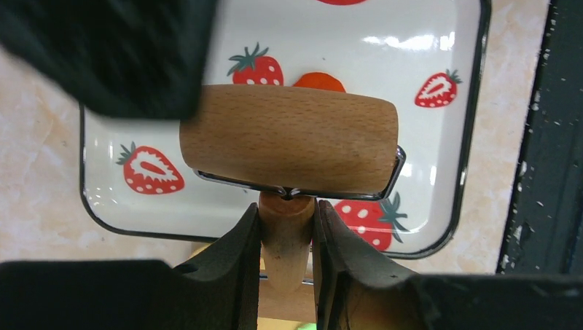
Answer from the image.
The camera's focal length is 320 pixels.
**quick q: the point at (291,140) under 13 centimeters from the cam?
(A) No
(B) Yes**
B

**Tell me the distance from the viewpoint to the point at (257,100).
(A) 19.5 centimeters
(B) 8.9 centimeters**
B

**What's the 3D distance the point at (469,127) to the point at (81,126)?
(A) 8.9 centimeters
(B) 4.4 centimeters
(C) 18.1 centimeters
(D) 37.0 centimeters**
D

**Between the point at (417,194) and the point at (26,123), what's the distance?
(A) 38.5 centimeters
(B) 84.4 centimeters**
A

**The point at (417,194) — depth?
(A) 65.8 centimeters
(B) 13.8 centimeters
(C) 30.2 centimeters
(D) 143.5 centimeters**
C

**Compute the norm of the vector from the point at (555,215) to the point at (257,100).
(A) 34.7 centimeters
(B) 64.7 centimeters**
A

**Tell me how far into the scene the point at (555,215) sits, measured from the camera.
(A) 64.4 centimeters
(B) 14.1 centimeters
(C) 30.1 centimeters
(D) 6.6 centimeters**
C

